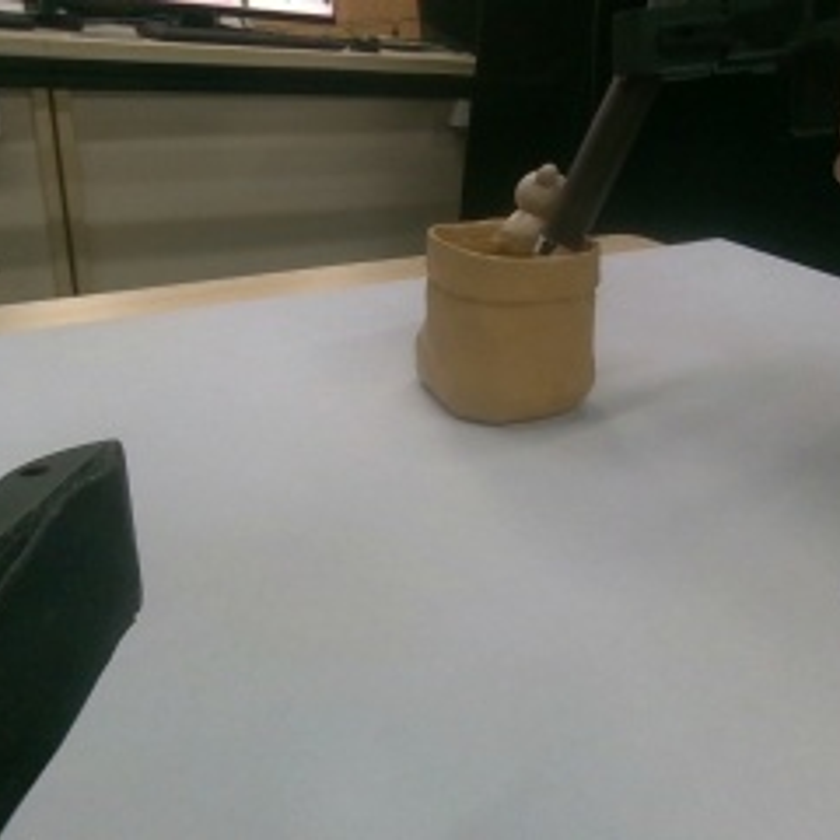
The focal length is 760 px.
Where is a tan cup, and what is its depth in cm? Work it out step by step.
Location: (505, 369)
Edge pixels: (425, 319), (593, 325)
Size in the image = sqrt((593 - 425)^2 + (325 - 319)^2) = 168 px
Physical size: about 7.5 cm
Distance from the camera = focal length * physical size / size in the image = 760 * 7.5 / 168 = 33.9 cm
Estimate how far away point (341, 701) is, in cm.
20.1
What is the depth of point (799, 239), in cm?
100.4
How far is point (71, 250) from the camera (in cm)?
141.6
